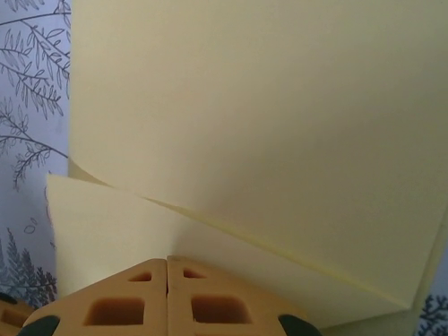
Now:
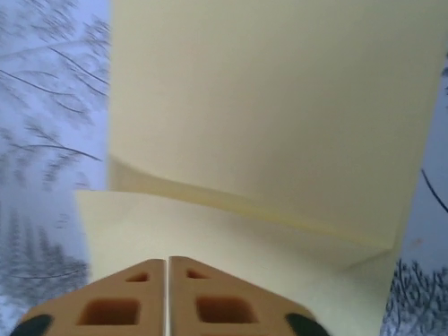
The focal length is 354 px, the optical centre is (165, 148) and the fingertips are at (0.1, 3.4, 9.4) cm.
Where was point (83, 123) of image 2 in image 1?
[53, 113]
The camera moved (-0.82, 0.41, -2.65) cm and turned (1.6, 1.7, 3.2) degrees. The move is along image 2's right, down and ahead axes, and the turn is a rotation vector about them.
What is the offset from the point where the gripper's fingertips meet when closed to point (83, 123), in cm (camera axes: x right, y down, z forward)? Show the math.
Same point in image 1: (53, 113)
Lens distortion: small
With the camera's turn undone = (53, 113) rotated by (-1.6, -1.7, -3.2) degrees = (40, 129)
Disparity in x = 40 - 83 = -43 px
Pixels from centre = 40 - 165 = -125 px
Depth = (focal length * move right - pixels from centre * move ahead) / disparity = (354 * (-0.82) - (-125) * (-2.65)) / (-43) = (-290.28 - 331.25) / (-43) = -621.53 / (-43) = 14.5 cm
Right of the camera = (x - centre x) * depth / focal length = (83 - 165) * 14.5 / 354 = -3.4 cm
Down from the camera = (y - centre y) * depth / focal length = (123 - 148) * 14.5 / 354 = -1.0 cm
From the fingertips = (right, down, depth) - fingertips = (-3.4, -1.0, 14.5) - (0.1, 3.4, 9.4) = (-3.5, -4.4, 5.1) cm
If I closed now, would that point be between the fingertips? no
